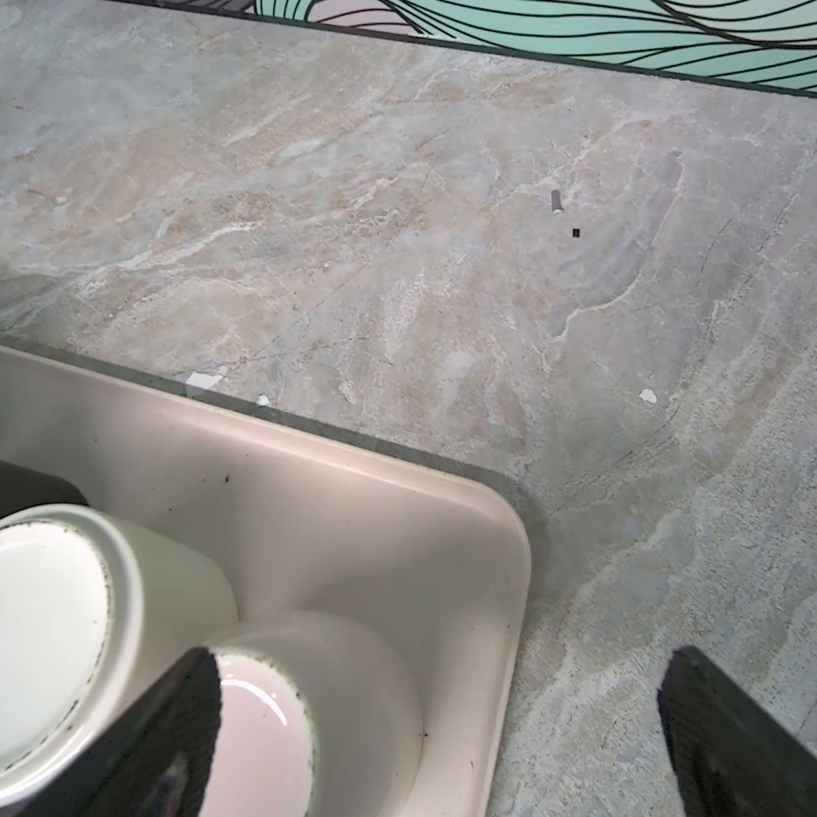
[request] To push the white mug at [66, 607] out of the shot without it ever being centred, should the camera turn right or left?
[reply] Right
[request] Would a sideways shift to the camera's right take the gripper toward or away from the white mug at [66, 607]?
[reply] Away from
